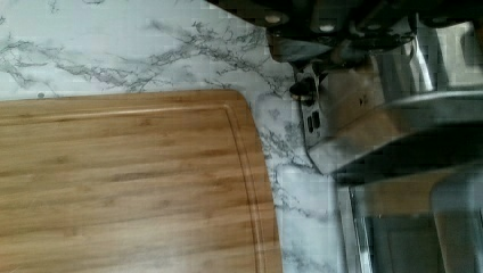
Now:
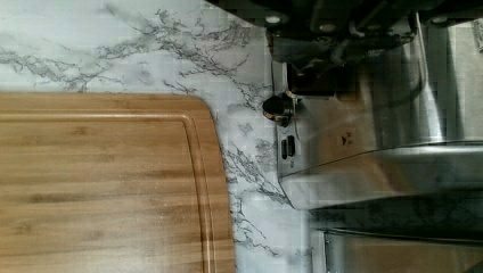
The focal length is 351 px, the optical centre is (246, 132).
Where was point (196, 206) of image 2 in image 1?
[241, 177]
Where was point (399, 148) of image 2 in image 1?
[402, 98]
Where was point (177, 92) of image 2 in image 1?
[216, 88]
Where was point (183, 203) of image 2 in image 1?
[231, 175]
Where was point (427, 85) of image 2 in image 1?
[418, 50]
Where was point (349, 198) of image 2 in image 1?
[367, 148]
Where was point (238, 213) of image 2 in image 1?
[275, 183]
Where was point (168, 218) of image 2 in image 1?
[220, 188]
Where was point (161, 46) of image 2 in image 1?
[199, 51]
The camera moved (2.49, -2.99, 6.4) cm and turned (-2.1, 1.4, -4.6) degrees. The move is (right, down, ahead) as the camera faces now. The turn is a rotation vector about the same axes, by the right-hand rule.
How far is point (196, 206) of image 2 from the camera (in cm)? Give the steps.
Match in image 1: (241, 177)
Lens distortion: small
Corrected for the turn = (241, 177) rotated by (2.1, -1.4, 4.6) degrees = (229, 163)
Disparity in y = 163 − 206 = -43 px
Pixels from centre = 163 − 132 = 31 px
Depth = (focal length × move down − pixels from centre × move ahead) ÷ disparity = (351 × (-2.99) − 31 × 6.4) ÷ (-43) = (-1049.49 − 198.4) ÷ (-43) = -1247.89 ÷ (-43) = 29.0 cm
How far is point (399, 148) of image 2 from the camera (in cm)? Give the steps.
Match in image 1: (402, 98)
Lens distortion: small
Corrected for the turn = (402, 98) rotated by (2.1, -1.4, 4.6) degrees = (395, 98)
Disparity in y = 98 − 148 = -50 px
Pixels from centre = 98 − 132 = -34 px
Depth = (focal length × move down − pixels from centre × move ahead) ÷ disparity = (351 × (-2.99) − (-34) × 6.4) ÷ (-50) = (-1049.49 − (-217.6)) ÷ (-50) = -831.89 ÷ (-50) = 16.6 cm
